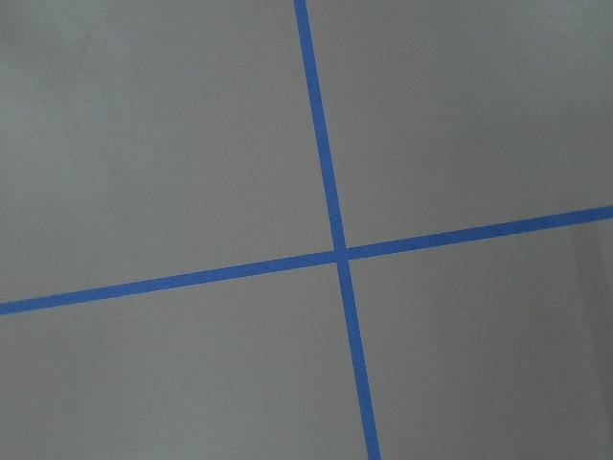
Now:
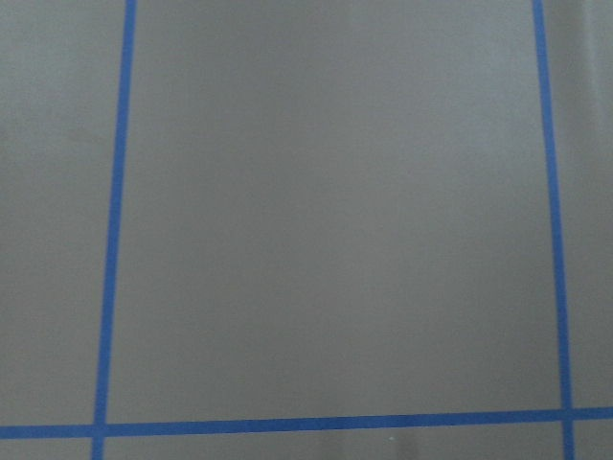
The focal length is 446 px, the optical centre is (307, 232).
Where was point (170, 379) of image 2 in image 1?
[485, 184]
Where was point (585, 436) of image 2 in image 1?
out of view
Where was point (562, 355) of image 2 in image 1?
out of view
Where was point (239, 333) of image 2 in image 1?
[546, 126]
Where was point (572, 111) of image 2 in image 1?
out of view
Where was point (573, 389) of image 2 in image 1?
out of view
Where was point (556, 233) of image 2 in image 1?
out of view
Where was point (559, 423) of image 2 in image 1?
out of view
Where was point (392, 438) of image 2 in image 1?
out of view
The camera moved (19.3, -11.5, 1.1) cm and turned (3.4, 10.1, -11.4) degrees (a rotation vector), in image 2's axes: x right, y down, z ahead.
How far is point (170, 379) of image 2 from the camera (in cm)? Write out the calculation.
Same point in image 1: (485, 184)
Lens distortion: small
With the camera's turn undone = (485, 184) rotated by (-3.4, -10.1, 11.4) degrees = (402, 239)
Parallax in x = 402 - 170 = 232 px
Pixels from centre = 402 - 307 = 95 px
Depth = (focal length * move right - pixels from centre * move ahead) / parallax = (446 * 19.3 - 95 * 1.1) / 232 = (8607.8 - 104.5) / 232 = 8503.3 / 232 = 36.7 cm
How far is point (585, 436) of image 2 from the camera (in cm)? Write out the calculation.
Same point in image 1: out of view, so can't triangulate
Depth ~ 40.1 cm
